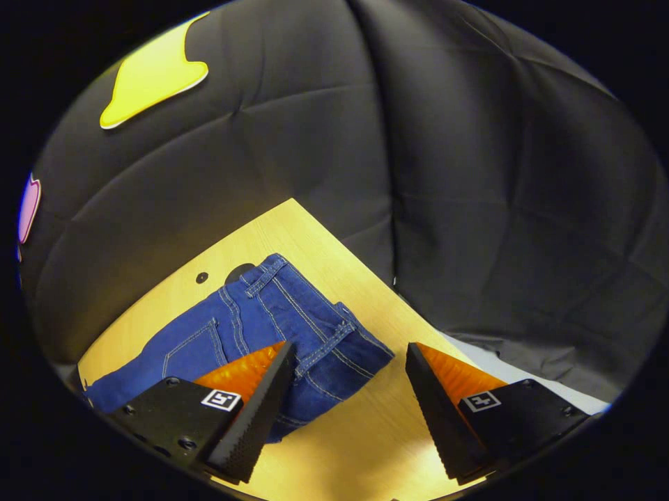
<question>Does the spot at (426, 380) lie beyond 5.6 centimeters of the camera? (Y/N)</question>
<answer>Y.</answer>
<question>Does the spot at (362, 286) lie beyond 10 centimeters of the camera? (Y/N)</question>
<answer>Y.</answer>
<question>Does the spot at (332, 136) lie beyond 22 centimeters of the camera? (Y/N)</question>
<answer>Y.</answer>
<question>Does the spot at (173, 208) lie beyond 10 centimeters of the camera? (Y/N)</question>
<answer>Y.</answer>
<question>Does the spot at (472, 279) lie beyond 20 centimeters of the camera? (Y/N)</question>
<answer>Y.</answer>
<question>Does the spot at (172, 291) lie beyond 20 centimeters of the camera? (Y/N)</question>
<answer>Y.</answer>
